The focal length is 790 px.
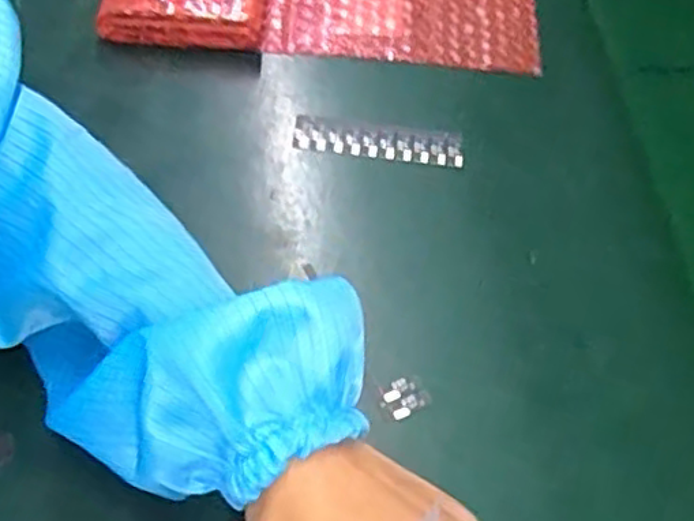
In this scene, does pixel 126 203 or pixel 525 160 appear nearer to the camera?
pixel 126 203

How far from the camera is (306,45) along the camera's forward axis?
0.507m

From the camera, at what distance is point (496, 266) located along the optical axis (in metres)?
0.430

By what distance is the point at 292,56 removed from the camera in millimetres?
502

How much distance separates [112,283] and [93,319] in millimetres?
16

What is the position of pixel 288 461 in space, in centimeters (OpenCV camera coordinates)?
(-2.0, 6.9, 26.4)

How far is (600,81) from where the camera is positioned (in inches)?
20.01

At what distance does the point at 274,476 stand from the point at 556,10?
0.407 m

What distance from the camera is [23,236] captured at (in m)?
0.297

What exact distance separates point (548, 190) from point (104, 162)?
0.250 m

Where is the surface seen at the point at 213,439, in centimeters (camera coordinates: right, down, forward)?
(-4.6, 6.2, 26.7)

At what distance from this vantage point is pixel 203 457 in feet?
0.871

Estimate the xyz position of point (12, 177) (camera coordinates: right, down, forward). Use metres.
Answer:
(-0.124, -0.029, 0.301)

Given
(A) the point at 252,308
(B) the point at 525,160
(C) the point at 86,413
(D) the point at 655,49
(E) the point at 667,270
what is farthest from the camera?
(D) the point at 655,49

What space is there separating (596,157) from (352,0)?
182 mm

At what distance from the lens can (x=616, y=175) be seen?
462mm

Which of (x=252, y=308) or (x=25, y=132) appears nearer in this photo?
(x=252, y=308)

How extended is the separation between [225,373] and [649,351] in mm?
236

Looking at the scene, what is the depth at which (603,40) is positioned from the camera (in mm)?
531

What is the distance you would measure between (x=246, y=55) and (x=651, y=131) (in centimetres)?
24.4

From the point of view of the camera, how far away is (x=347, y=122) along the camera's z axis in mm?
476

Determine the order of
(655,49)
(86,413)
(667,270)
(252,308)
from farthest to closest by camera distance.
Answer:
(655,49), (667,270), (86,413), (252,308)

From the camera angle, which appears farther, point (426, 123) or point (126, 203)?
point (426, 123)
